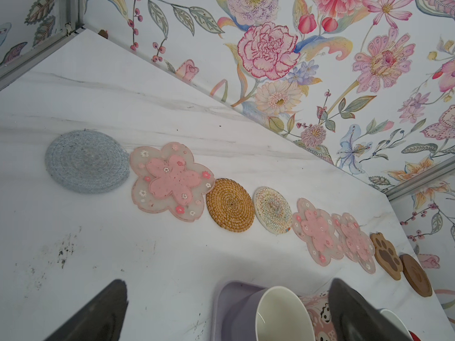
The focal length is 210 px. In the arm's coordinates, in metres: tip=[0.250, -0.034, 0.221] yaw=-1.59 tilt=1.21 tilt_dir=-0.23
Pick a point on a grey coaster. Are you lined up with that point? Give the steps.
Grey coaster: pixel (87, 160)
Where the gripper would land if it went straight down: (137, 335)
Error right in the picture ≈ -0.122 m
Error up in the picture ≈ 0.195 m
Picture right, in the arm's axes = (cos(yaw), sin(yaw)) = (cos(-1.59), sin(-1.59)) = (-0.019, -1.000)
Picture up, in the arm's axes = (-sin(yaw), cos(yaw)) = (1.000, -0.019)
Move = error right × picture right + error up × picture up = -0.122 × (-0.019, -1.000) + 0.195 × (1.000, -0.019) = (0.197, 0.118) m
Goal = tip + move = (0.250, -0.034) + (0.197, 0.118) = (0.447, 0.084) m
Distance to move = √(0.197² + 0.118²) = 0.230 m
Lined up (within 0.02 m)? 0.230 ≥ 0.02, so no
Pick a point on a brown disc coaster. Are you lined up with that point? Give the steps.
Brown disc coaster: pixel (229, 204)
Where the gripper would land if it went straight down: (137, 335)
Error right in the picture ≈ 0.122 m
Error up in the picture ≈ 0.193 m
Picture right, in the arm's axes = (cos(yaw), sin(yaw)) = (cos(-1.59), sin(-1.59)) = (-0.019, -1.000)
Picture up, in the arm's axes = (-sin(yaw), cos(yaw)) = (1.000, -0.019)
Move = error right × picture right + error up × picture up = 0.122 × (-0.019, -1.000) + 0.193 × (1.000, -0.019) = (0.191, -0.126) m
Goal = tip + move = (0.250, -0.034) + (0.191, -0.126) = (0.441, -0.160) m
Distance to move = √(0.191² + (-0.126)²) = 0.229 m
Lined up (within 0.02 m)? 0.229 ≥ 0.02, so no
